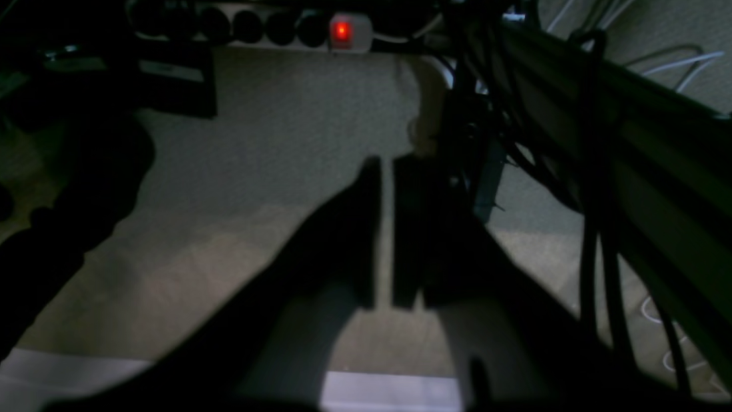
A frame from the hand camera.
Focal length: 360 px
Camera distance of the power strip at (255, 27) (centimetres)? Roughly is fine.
48
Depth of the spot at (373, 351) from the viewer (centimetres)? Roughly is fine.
95
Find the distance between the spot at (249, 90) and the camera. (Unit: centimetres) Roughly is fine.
62
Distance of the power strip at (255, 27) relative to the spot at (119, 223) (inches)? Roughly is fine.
22
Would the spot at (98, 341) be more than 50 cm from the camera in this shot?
yes
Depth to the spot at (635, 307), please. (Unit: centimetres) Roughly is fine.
77
